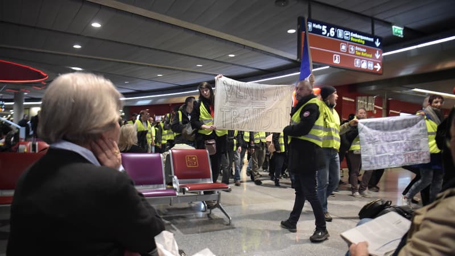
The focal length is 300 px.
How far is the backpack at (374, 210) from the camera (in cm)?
192.1
